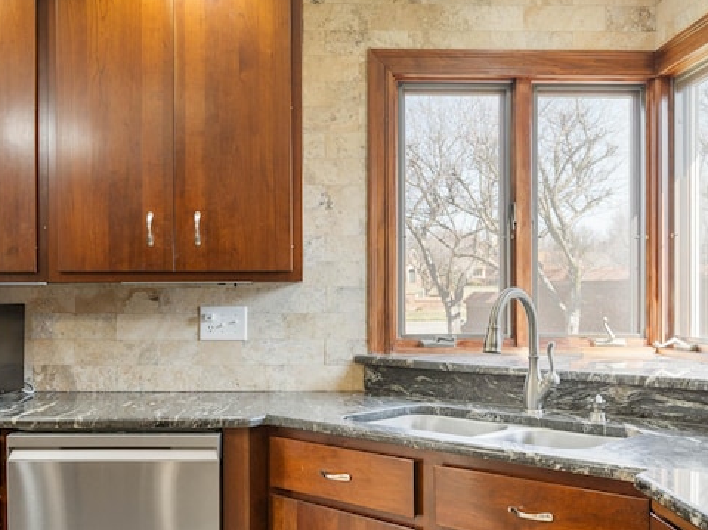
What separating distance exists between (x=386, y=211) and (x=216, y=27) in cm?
87

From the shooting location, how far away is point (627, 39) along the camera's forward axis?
8.87ft

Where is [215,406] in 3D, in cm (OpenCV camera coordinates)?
(-45, 46, 233)

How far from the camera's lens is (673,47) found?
8.48 ft

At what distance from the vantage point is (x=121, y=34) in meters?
2.43

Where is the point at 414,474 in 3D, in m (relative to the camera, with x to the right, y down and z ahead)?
(0.16, 0.54, 1.89)

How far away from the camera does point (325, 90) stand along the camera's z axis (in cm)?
271

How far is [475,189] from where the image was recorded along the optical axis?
109 inches

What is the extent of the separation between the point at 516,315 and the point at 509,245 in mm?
260

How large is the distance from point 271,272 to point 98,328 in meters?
0.76

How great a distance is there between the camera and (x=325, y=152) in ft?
8.87

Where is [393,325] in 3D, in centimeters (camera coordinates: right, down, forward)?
(15, 23, 273)

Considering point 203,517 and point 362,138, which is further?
point 362,138

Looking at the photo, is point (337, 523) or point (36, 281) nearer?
point (337, 523)

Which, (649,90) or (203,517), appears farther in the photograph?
(649,90)

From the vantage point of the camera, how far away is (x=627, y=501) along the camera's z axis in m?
1.54

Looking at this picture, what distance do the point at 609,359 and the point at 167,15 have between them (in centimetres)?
189

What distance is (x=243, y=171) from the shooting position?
2.42 m

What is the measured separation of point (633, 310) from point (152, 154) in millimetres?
1816

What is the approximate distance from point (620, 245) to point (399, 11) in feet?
3.90

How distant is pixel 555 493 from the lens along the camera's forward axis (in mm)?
1650
